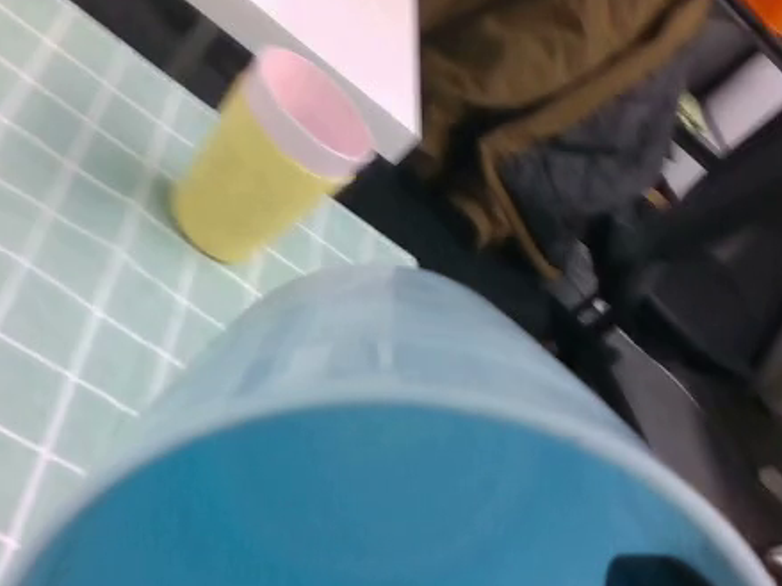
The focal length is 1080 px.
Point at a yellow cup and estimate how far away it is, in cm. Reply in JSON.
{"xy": [291, 141], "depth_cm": 53.6}
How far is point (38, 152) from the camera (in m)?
0.56
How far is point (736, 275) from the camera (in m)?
2.66
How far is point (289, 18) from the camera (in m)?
0.89
